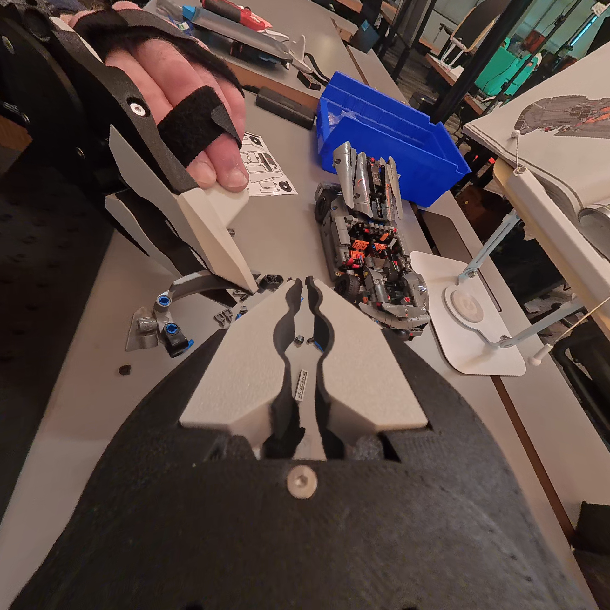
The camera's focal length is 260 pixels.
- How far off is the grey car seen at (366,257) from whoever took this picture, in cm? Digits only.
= 34.9
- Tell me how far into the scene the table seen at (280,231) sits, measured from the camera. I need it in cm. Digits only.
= 37.7
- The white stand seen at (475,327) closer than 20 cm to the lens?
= no
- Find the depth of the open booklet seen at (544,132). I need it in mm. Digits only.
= 345
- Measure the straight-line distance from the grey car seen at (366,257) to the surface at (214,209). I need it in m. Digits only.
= 0.242
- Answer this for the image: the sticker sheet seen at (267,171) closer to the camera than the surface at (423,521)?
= no
